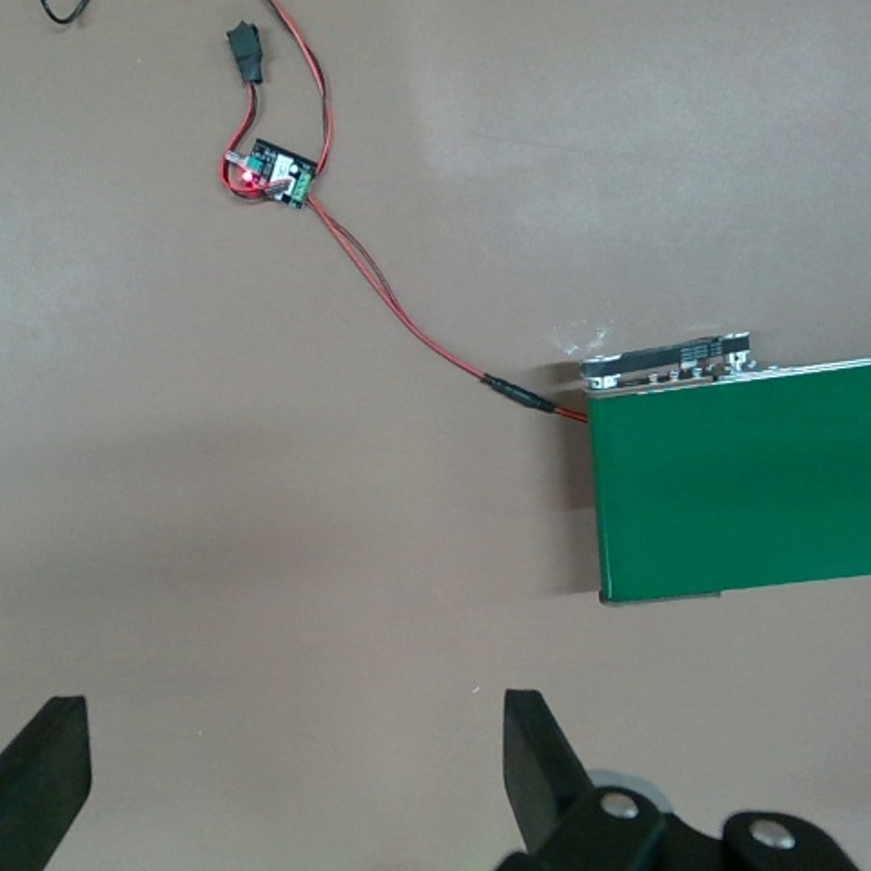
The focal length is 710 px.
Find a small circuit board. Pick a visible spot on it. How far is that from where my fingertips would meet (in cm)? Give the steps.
Where the fingertips would meet: pixel (300, 709), depth ~ 16.4 cm
Small circuit board: pixel (276, 167), depth ~ 51.5 cm
Ahead = object depth - fingertip depth = 51.5 - 16.4 = 35.1 cm
Right of the fingertips ~ -4.0 cm
Down from the fingertips ~ -26.5 cm
Straight-line distance = sqrt(ahead**2 + right**2 + down**2) = sqrt(35.1**2 + (-4.0)**2 + (-26.5)**2) = 44.2 cm
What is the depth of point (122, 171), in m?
0.531
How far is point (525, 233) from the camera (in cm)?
51.9
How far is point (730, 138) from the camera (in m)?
0.496
